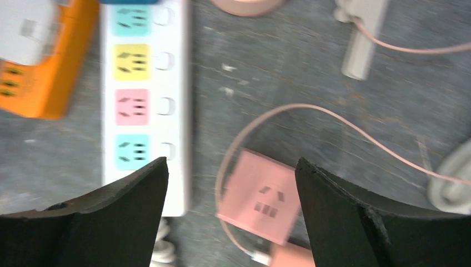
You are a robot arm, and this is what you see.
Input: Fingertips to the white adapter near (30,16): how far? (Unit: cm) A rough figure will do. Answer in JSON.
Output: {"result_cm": 22}
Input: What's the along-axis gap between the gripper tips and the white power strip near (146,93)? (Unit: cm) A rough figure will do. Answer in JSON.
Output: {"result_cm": 9}
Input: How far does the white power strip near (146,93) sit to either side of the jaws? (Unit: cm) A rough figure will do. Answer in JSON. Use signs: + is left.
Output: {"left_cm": 8}
